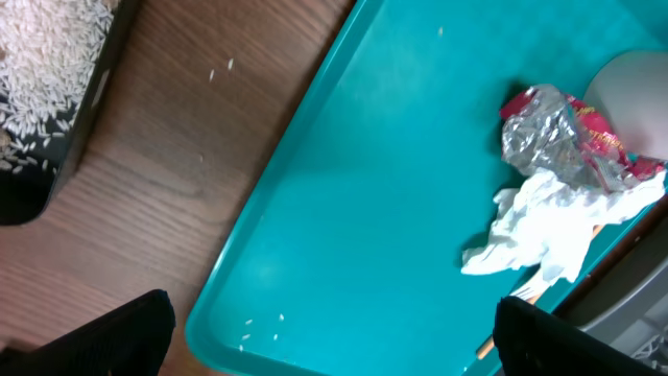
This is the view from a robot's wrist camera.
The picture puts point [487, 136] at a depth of 257 mm.
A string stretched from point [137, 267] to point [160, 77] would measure 146 mm.
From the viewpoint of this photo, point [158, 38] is 202 mm away.
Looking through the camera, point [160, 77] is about 211 mm away.
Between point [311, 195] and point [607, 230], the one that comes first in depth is point [311, 195].
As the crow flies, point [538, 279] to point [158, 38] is 356 mm.
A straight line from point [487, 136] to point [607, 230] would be 156 mm long.
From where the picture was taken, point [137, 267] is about 261 mm away.
